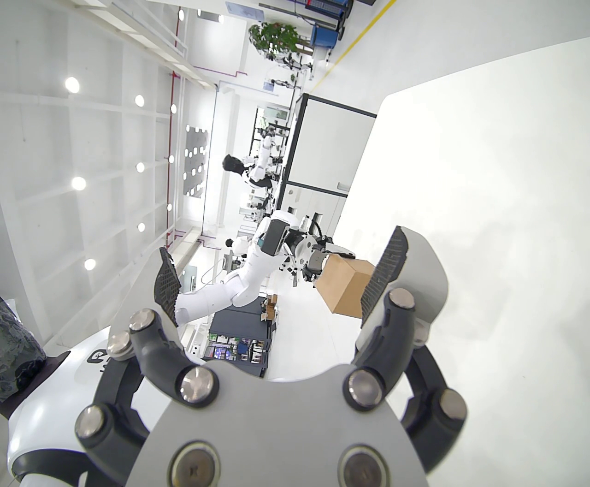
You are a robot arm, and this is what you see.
If I'm looking through this camera, how far away is the spot at (482, 223)?
A: 0.09 metres
B: 0.29 metres
C: 0.19 metres
D: 0.13 metres
Answer:
B
What depth would a depth sensor at the camera report for the spot at (186, 84)?
A: 5.90 metres
B: 2.69 metres
Answer:
A
Let me know the depth of the spot at (36, 183).
A: 1.65 metres
B: 2.87 metres
Answer:
B
How far away does the spot at (431, 114) sit from the point where this was shot?
A: 0.08 metres
B: 0.14 metres
C: 0.45 metres
D: 0.25 metres
Answer:
C
Straight-line distance, the spot at (36, 183) to the spot at (431, 114)?
A: 9.24 metres
B: 4.47 metres
Answer:
B
How far is it from the spot at (186, 84) over to the spot at (196, 58)?
A: 3.28 metres
B: 1.53 metres
C: 0.71 metres
Answer:
C
